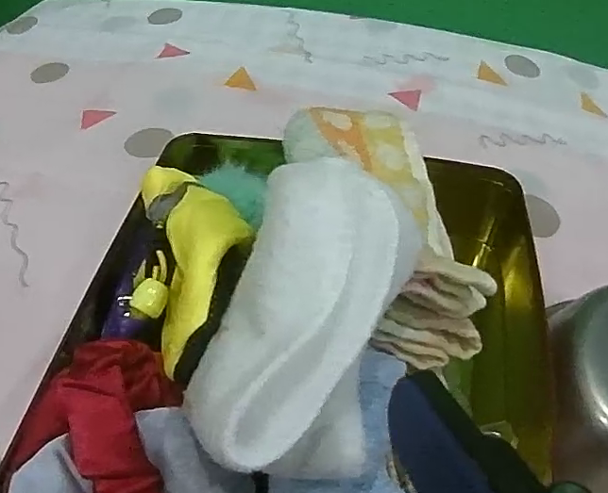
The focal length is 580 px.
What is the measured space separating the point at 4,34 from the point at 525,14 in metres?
0.476

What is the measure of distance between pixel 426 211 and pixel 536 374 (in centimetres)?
7.6

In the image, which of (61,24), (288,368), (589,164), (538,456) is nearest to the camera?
(288,368)

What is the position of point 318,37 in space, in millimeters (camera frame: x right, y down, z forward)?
(17, -170, 459)

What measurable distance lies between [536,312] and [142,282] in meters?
0.152

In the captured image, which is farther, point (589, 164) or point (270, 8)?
point (270, 8)

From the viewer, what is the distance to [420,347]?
19.8cm

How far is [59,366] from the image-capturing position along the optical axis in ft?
0.617

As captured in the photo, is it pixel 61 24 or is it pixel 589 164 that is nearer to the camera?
pixel 589 164

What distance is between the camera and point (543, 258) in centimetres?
30.1

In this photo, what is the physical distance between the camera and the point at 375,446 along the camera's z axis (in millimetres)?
161

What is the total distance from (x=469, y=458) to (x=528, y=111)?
36.3 cm

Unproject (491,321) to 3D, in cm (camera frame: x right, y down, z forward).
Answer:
(8.8, 3.5, 25.9)

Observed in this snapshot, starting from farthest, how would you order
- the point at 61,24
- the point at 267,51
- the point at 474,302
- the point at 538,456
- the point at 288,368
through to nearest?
the point at 61,24, the point at 267,51, the point at 474,302, the point at 538,456, the point at 288,368

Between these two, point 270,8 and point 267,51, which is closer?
point 267,51

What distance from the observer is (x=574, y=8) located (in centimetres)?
44.0

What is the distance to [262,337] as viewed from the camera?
140mm

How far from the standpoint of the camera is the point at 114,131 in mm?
358

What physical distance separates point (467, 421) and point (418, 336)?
0.318 ft

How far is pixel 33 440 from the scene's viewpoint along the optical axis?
0.529ft

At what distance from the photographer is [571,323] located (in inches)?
9.10

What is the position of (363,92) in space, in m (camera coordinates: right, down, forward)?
(0.045, -0.107, 0.403)

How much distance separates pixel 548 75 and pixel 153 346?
392mm
